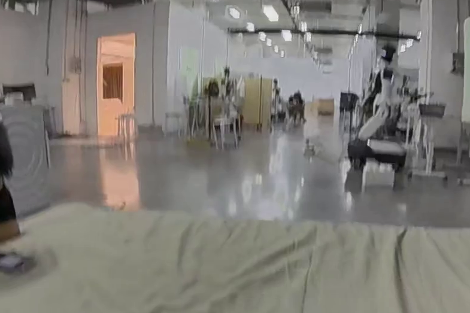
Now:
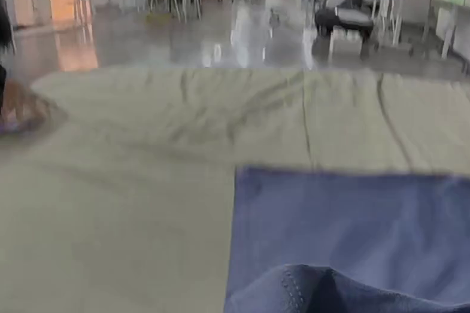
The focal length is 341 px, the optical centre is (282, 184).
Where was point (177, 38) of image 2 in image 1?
[215, 165]
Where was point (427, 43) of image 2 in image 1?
[461, 167]
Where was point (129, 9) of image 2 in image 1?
[170, 132]
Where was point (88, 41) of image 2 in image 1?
[129, 159]
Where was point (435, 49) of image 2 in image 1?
[469, 174]
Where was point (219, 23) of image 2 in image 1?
[257, 152]
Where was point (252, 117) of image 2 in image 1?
[243, 293]
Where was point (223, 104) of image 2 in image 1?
[216, 273]
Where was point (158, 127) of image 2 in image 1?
[140, 298]
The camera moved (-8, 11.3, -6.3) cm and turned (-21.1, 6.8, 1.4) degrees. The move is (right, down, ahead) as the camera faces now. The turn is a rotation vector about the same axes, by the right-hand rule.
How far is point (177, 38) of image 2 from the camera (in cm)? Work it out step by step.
In image 1: (215, 165)
Lens distortion: too large to triangulate
Estimated depth: about 380.6 cm
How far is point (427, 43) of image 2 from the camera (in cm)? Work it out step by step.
In image 1: (461, 167)
Lens distortion: too large to triangulate
Estimated depth: about 420.8 cm
